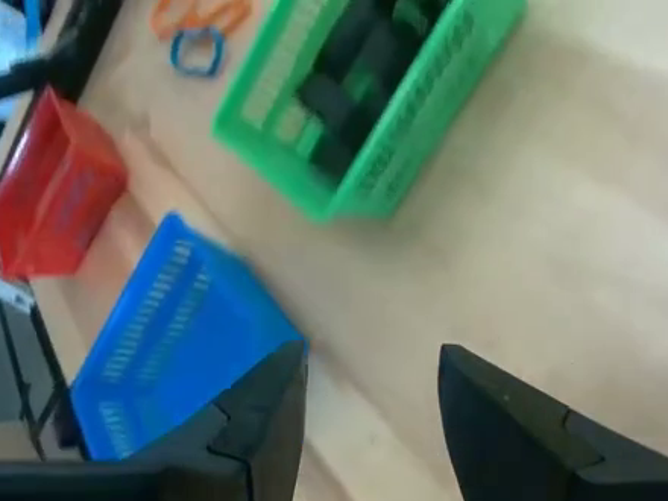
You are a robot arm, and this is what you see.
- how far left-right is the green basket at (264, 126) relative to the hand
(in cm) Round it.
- Left by 5 centimetres
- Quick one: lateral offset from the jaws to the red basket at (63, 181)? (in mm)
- Left by 229 millimetres
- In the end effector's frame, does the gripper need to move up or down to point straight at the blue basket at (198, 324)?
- Down
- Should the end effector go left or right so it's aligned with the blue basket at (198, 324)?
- Left
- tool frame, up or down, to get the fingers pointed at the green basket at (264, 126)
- Up
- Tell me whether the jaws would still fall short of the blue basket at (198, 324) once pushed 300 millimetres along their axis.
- No
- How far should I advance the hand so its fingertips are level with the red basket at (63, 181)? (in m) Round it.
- 0.30 metres
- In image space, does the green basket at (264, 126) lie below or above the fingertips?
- Above
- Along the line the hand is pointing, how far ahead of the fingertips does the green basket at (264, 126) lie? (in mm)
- 206 millimetres
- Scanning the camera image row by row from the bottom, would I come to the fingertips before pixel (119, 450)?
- No
